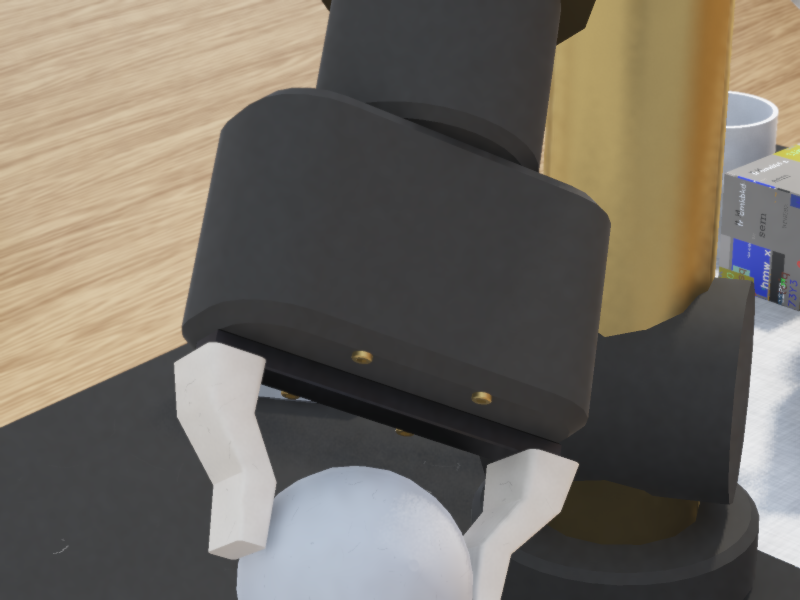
Operator: Which is nearest the camera out of pixel [748, 455] and pixel [565, 58]? Tell me briefly.
Robot: Pixel [565, 58].
Operator: Can you tell how far pixel [758, 434] is from the camera (inches)? Tell me briefly.
Robot: Its depth is about 44.9 inches.
Operator: How far back from the lens is pixel [144, 403] (inches)? Tell me briefly.
Robot: It's about 46.5 inches away.
Operator: How much extra depth does pixel [785, 166] have over pixel [253, 527] (inches)? Tell me briefly.
Robot: Estimated 32.5 inches.
